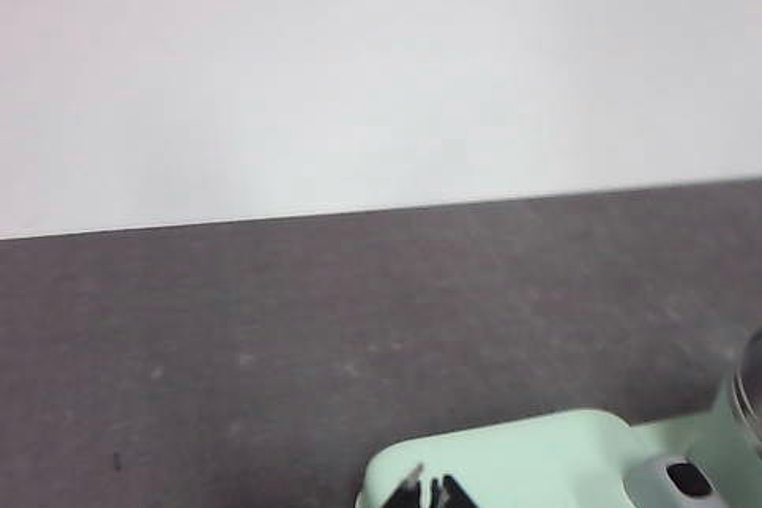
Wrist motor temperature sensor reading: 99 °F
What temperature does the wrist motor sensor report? 99 °F
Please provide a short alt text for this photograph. A pale green object rests on a dark surface below a plain white area.
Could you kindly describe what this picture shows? The picture shows a dark greyish-brown surface beneath a white area, with a pale green, round-cornered object at the lower right and dark gripper tips at the bottom edge.
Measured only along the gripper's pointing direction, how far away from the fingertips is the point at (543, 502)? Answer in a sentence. The gripper's remaining advance to be level with the point at (543, 502) is 214 millimetres.
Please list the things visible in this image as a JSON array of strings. ["pale green object with rounded corners", "white or grey part with a dark oval", "partly visible rounded item at the right edge", "dark gripper tips", "dark greyish-brown surface", "white area"]
